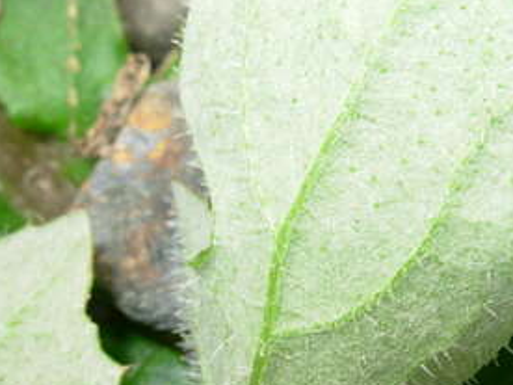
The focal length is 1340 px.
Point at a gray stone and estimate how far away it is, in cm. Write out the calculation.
Location: (144, 209)
Edge pixels: (136, 318), (151, 86)
Size in the image = √((151 - 136)² + (318 - 86)²) = 232 px
Real size ≈ 3.8 cm
Distance from the camera = focal length × real size / size in the image = 1340 × 3.8 / 232 = 21.9 cm
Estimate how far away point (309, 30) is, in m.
0.171
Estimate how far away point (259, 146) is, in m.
0.171
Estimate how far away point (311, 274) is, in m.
0.170
